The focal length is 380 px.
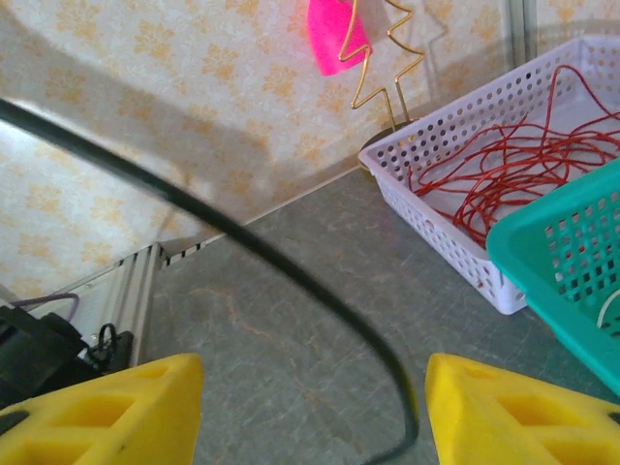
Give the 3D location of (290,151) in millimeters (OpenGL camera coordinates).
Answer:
(-42, 136, -665)

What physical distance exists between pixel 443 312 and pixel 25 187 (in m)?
0.637

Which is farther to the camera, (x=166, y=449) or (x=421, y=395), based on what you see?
(x=421, y=395)

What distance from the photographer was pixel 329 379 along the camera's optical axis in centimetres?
34.6

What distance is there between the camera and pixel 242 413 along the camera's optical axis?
354 mm

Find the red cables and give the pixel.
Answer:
[504, 174]

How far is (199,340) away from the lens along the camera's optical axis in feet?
1.483

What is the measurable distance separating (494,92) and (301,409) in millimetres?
439

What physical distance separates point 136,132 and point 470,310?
21.09 inches

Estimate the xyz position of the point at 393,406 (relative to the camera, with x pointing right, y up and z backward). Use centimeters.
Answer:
(6.5, -14.3, -30.5)

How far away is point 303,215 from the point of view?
571 millimetres

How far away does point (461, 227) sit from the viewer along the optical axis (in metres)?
0.417

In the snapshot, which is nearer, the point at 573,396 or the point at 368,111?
the point at 573,396

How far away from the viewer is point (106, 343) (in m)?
0.489

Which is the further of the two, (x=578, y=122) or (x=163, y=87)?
(x=163, y=87)

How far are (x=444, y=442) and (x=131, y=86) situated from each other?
0.614 meters

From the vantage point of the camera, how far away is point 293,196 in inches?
27.95

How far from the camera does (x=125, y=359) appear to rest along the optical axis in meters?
0.458
